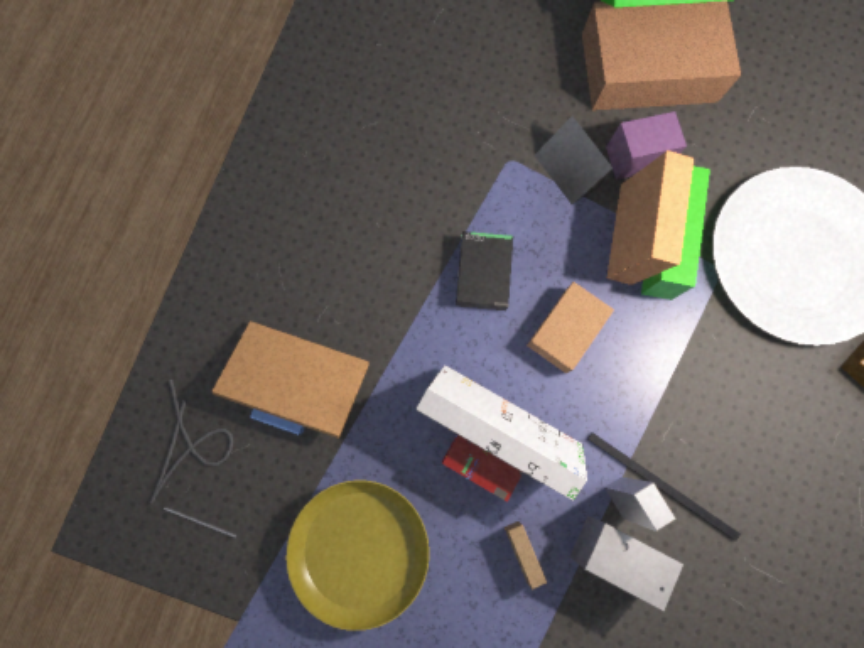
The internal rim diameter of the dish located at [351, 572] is 12.7 cm.
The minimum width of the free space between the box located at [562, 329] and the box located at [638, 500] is 11.1 cm.
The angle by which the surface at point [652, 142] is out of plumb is 89°.
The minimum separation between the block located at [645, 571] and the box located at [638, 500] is 1.3 cm.
